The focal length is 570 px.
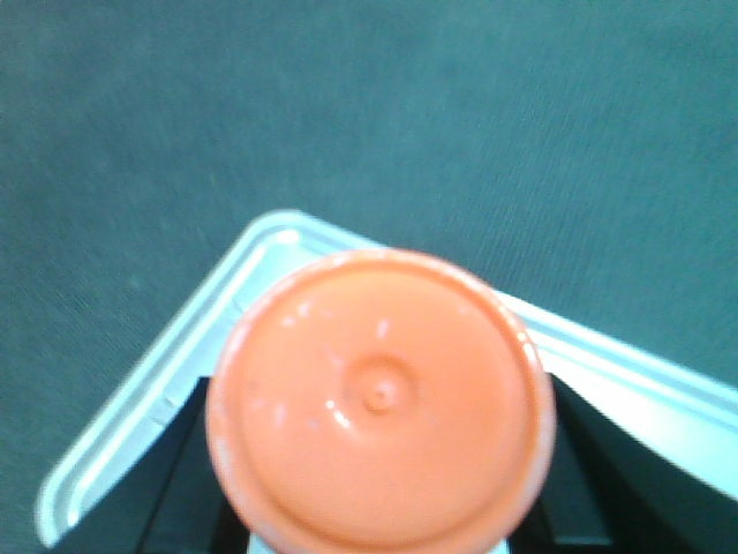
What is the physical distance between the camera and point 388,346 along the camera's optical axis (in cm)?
8.6

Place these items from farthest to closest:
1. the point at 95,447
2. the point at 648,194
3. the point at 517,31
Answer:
the point at 517,31 → the point at 648,194 → the point at 95,447

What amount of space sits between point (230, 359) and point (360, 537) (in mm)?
31

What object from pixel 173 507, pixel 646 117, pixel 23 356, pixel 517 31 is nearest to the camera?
pixel 173 507

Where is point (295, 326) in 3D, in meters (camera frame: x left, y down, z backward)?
(0.011, 0.011, -0.086)

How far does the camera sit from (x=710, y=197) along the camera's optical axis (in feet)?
0.84

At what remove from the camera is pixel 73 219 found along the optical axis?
251 mm

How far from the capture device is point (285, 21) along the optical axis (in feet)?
1.07

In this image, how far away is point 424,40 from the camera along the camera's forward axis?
31.5 centimetres

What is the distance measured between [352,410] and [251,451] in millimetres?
15

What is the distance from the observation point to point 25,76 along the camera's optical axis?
0.30 meters

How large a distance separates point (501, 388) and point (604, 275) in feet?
0.56

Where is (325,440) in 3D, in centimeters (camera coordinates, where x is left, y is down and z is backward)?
(0.6, 2.5, -7.9)

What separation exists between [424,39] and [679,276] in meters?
0.18

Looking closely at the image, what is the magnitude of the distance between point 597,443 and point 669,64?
286 millimetres

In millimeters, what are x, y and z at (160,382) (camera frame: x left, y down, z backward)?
(77, 47, -211)

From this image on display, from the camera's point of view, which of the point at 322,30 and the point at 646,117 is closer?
the point at 646,117

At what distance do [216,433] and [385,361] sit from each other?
0.03m

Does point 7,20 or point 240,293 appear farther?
point 7,20

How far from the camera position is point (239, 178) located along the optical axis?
10.36 inches

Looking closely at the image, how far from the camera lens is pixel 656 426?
7.89 inches

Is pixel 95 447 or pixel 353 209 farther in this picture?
pixel 353 209

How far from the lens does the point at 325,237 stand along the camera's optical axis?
0.24 m
